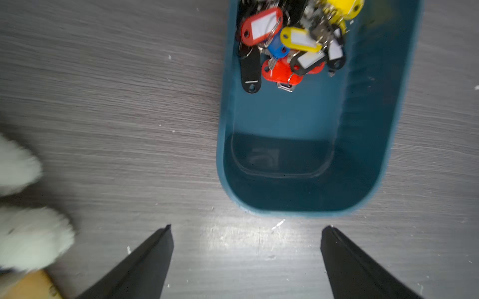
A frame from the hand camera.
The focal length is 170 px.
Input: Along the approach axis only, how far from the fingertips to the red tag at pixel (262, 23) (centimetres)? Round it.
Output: 13
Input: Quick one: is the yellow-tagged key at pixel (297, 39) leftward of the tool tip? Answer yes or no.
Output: no
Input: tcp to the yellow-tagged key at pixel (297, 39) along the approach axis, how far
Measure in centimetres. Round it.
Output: 14
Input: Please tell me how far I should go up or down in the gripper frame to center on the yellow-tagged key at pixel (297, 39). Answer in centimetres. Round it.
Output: up: 10
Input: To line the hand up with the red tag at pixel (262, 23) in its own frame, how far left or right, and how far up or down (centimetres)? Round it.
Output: right: 2; up: 11
